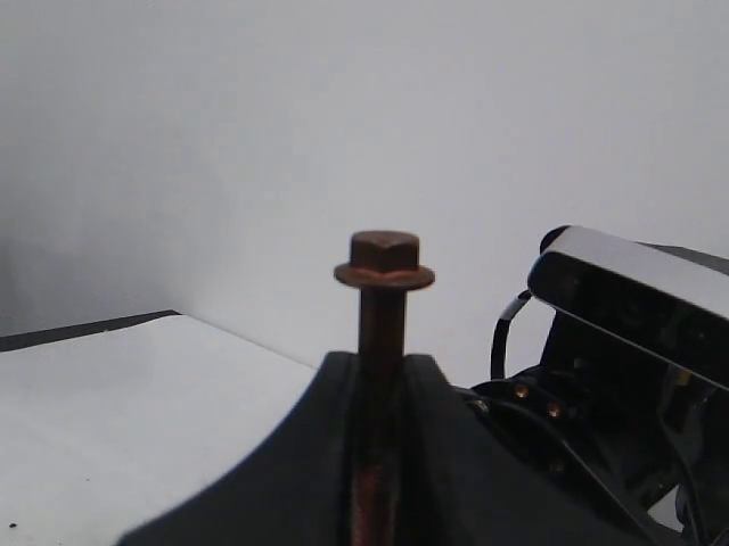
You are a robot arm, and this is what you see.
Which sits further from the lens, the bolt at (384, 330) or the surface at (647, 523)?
The surface at (647, 523) is the more distant one.
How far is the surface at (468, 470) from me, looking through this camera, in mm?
75 mm from the camera.
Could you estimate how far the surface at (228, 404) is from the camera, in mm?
609 mm or so.
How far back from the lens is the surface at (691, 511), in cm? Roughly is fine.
It's roughly 20 cm from the lens.
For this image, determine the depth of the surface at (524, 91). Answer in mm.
Depth: 676 mm.
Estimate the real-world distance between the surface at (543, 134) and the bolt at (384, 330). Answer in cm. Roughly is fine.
Somewhere around 63 cm.
